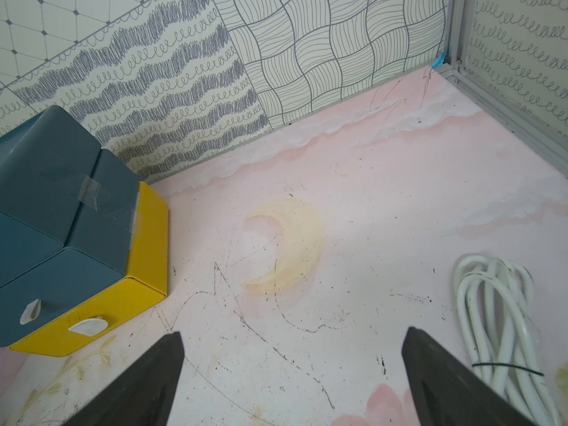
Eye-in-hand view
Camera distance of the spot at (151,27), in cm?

40.6 cm

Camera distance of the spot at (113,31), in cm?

40.5 cm

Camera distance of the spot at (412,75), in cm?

44.9 cm

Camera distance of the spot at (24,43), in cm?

40.7 cm

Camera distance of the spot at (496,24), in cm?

36.9 cm

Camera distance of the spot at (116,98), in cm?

48.0 cm

